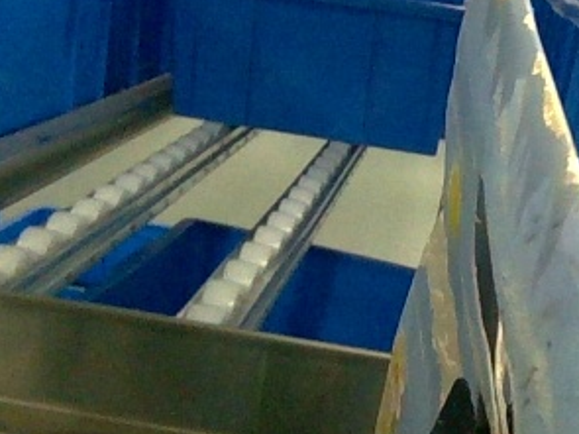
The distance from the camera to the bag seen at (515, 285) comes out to three inches.
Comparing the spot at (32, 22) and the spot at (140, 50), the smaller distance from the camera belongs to the spot at (32, 22).
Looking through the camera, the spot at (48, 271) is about twenty-two inches away.
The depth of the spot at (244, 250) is twenty-three inches.
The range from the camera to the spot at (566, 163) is three inches.
